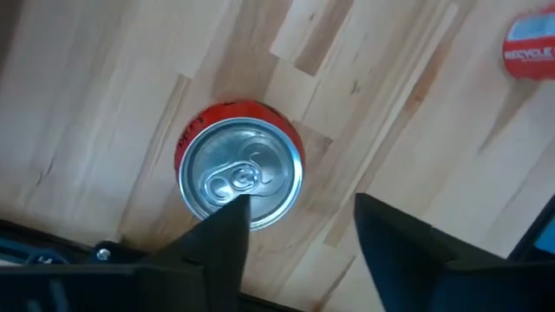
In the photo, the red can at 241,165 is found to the left of the gripper.
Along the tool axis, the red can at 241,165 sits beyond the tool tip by 0.7 in.
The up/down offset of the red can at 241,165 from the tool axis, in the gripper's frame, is 0.4 in up.
